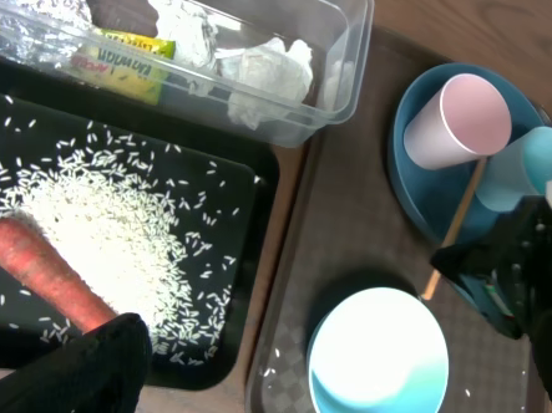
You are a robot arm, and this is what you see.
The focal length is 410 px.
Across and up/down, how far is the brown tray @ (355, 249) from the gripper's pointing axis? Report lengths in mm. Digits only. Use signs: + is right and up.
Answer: [17, -143]
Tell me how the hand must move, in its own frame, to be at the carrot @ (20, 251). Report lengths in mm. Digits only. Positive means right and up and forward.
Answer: [-207, -79, 146]
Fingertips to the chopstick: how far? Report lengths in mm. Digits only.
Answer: 305
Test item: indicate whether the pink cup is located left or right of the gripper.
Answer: right
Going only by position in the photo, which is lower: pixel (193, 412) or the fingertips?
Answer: pixel (193, 412)
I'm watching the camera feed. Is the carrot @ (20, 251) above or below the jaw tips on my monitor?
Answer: above
